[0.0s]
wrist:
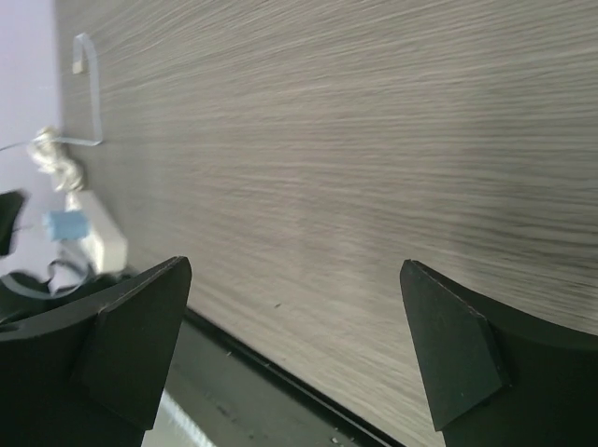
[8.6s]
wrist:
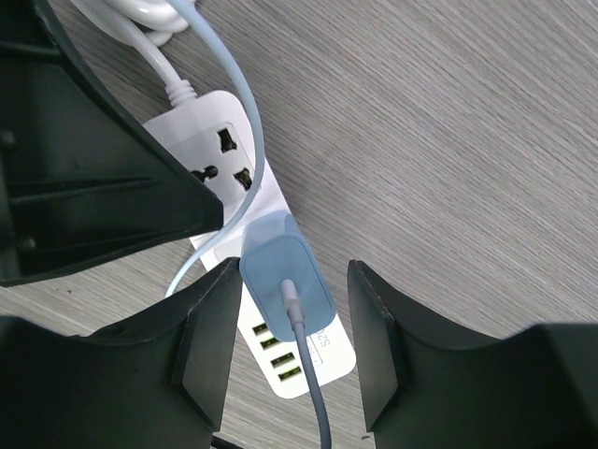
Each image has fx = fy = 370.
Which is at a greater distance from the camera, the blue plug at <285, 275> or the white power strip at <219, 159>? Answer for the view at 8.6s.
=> the white power strip
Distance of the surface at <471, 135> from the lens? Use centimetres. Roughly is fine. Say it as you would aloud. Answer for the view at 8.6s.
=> twenty centimetres
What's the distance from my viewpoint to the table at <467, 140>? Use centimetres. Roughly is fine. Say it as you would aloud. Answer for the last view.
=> twenty centimetres
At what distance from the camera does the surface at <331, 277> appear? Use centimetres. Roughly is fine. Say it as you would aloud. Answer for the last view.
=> twenty-two centimetres
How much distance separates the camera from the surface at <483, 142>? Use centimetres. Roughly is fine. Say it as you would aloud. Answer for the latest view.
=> twenty-one centimetres
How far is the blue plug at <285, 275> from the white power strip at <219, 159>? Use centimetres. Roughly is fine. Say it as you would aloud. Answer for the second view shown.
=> six centimetres
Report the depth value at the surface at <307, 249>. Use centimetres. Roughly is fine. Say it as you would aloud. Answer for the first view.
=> twenty-four centimetres
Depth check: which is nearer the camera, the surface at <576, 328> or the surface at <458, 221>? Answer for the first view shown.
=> the surface at <576, 328>
